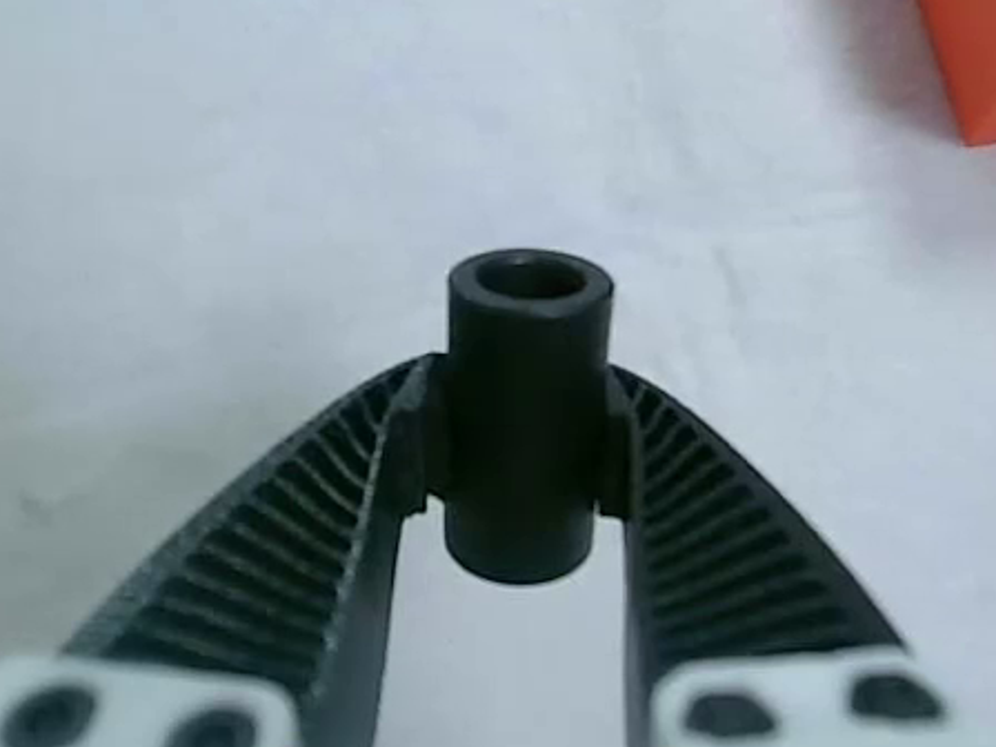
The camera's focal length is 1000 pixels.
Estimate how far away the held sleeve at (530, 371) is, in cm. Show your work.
Real size ≈ 4.5 cm
Edge pixels: (530, 250), (530, 583)
Size in pixels = 583 - 250 = 333 px
Depth = focal length · real size / size in pixels = 1000 · 4.5 / 333 = 13.5 cm
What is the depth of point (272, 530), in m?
0.100
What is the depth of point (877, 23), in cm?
23.7
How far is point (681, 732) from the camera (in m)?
0.072
